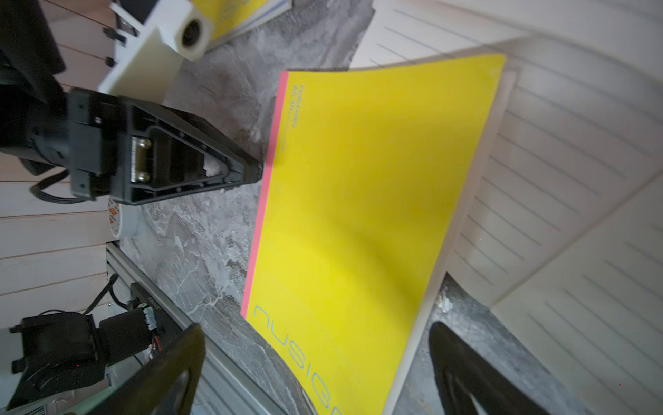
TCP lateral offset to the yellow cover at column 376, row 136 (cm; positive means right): 3
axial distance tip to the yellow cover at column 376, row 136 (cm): 8
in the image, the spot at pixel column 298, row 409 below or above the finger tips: below
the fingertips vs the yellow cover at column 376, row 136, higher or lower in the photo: lower
